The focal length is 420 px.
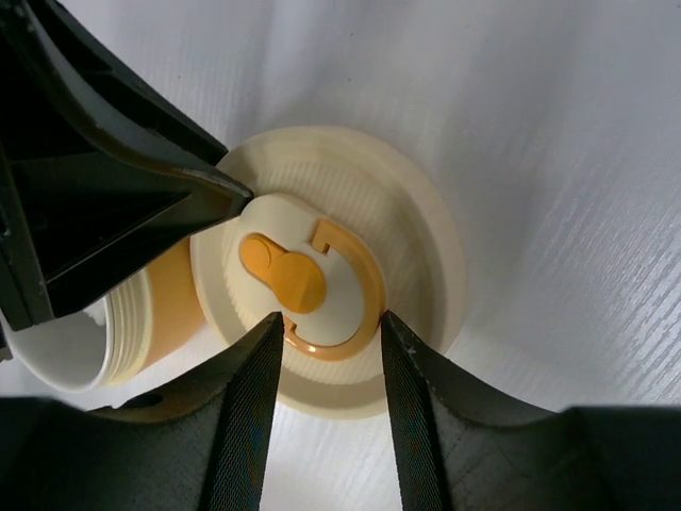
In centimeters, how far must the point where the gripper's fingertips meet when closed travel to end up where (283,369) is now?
4.8

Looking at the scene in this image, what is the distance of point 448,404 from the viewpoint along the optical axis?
0.07 metres

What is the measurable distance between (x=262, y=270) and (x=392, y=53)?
0.09m

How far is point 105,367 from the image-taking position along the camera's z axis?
6.76 inches

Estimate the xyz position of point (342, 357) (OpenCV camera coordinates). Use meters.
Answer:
(0.001, 0.037, 0.158)

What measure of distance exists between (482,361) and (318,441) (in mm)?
96

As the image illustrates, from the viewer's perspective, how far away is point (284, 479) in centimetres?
22.2

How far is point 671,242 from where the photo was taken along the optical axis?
0.11 metres

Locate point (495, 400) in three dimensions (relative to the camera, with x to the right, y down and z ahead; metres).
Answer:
(0.027, 0.025, 0.073)

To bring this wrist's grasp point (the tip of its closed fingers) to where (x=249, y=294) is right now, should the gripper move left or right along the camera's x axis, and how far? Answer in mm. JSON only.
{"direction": "left", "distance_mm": 34}

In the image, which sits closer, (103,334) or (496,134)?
(496,134)

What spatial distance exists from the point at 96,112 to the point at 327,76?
0.09m

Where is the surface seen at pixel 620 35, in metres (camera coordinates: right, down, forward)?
(0.073, -0.058, 0.108)

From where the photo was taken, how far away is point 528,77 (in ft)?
0.39

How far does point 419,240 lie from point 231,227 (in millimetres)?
79

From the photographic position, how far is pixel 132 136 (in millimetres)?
97

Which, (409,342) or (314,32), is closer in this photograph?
(409,342)

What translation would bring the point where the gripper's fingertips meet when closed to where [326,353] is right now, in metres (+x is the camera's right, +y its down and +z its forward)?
(-0.002, 0.016, 0.012)

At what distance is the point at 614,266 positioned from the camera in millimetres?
122

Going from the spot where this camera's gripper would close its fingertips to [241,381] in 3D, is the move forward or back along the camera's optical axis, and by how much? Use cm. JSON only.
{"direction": "back", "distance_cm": 6.5}

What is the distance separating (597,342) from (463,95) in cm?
8.8

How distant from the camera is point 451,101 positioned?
132mm

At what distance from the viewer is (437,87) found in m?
0.13

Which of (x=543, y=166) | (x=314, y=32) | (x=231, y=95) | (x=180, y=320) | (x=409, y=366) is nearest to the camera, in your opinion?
(x=409, y=366)

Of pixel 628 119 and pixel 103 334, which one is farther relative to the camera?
pixel 103 334

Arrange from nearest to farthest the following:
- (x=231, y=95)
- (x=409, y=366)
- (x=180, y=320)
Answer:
(x=409, y=366) → (x=231, y=95) → (x=180, y=320)
